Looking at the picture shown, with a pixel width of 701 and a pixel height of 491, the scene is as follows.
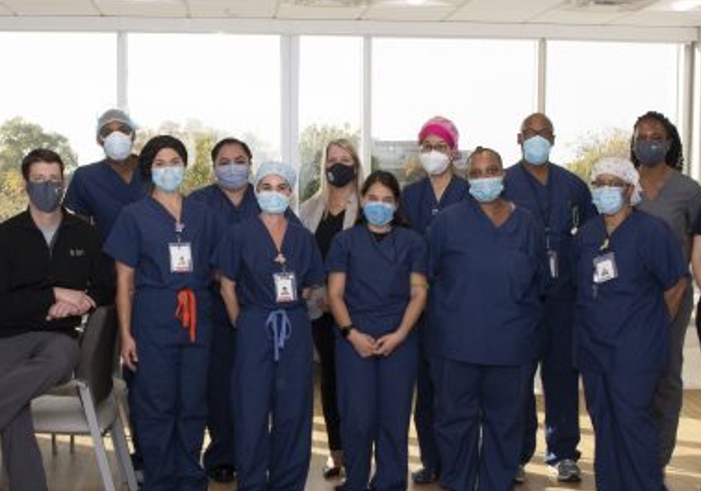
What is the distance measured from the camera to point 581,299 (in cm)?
446

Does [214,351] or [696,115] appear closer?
[214,351]

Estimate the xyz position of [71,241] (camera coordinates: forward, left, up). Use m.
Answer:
(4.48, 1.06, 0.01)

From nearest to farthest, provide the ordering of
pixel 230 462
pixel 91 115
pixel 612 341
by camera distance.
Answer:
pixel 612 341 → pixel 230 462 → pixel 91 115

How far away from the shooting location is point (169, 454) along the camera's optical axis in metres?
4.45

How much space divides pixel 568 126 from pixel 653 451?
511 centimetres

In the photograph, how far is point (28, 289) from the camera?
4.37 meters

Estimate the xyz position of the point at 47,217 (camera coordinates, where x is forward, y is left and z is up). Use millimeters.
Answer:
(4479, 1153, 105)

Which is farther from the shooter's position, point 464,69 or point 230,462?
point 464,69

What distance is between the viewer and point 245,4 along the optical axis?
26.6 feet

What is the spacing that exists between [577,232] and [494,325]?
0.51m

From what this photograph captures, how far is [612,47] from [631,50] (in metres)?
0.15

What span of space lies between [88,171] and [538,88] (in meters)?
4.82

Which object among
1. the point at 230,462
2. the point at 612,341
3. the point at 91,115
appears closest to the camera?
the point at 612,341

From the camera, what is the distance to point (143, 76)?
8.94m

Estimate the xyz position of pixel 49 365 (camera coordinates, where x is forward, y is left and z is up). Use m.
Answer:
(4.16, 1.07, -0.43)

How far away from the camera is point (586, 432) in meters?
6.30

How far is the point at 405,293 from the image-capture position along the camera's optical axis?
175 inches

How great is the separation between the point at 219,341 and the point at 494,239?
1.31 meters

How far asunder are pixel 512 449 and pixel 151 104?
17.3ft

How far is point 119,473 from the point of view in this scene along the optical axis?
5259mm

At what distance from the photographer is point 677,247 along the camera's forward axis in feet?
14.1

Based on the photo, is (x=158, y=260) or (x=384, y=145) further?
(x=384, y=145)
